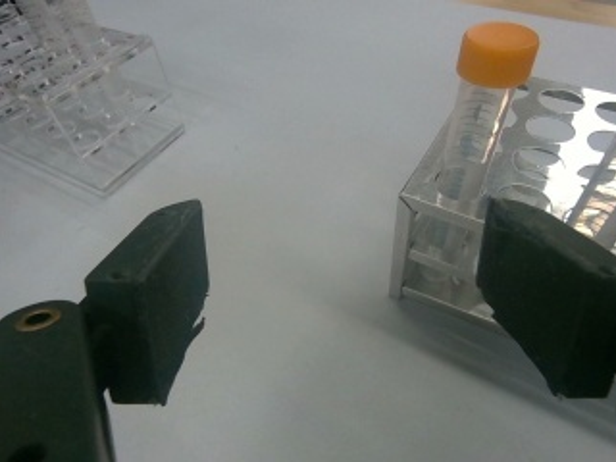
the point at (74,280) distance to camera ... 23.6 cm
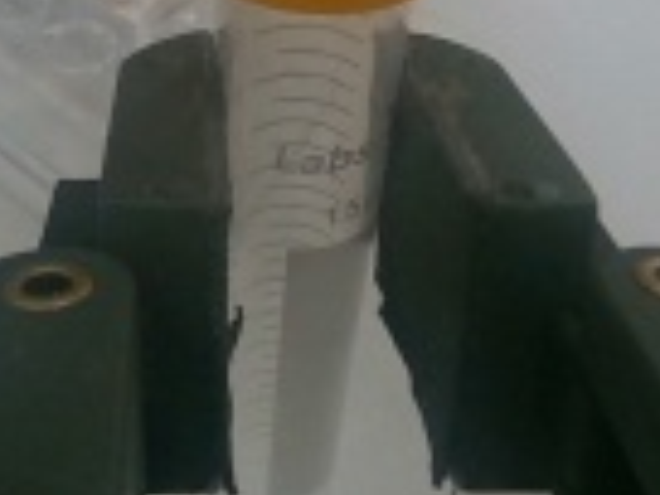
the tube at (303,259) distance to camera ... 9.2 cm
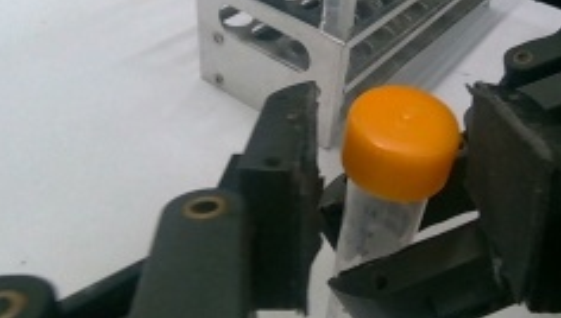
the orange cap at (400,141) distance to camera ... 8.8 cm
